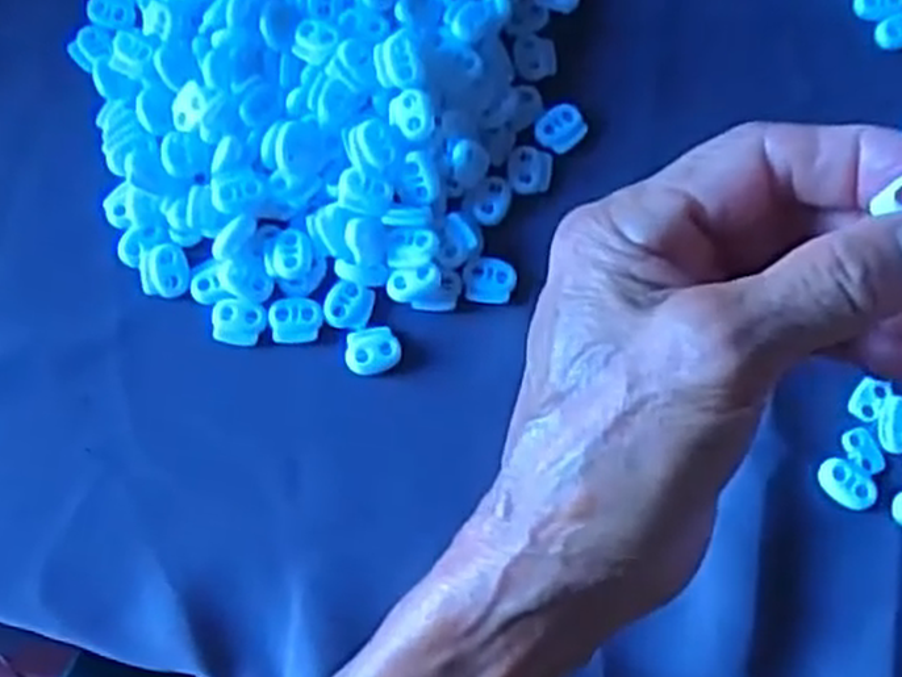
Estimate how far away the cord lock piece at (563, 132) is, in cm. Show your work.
Endpoints: (538, 144), (581, 112)
Physical span ≈ 2.3 cm
Span in the image = √((581 - 538)² + (144 - 112)²) = 54 px
Focal length ≈ 1010 px
Depth = focal length × physical span / span in the image = 1010 × 2.3 / 54 = 43.0 cm
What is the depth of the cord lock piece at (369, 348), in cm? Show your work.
Endpoints: (344, 351), (401, 351)
Physical span ≈ 2.3 cm
Span in the image = 401 - 344 = 57 px
Depth = focal length × physical span / span in the image = 1010 × 2.3 / 57 = 40.8 cm
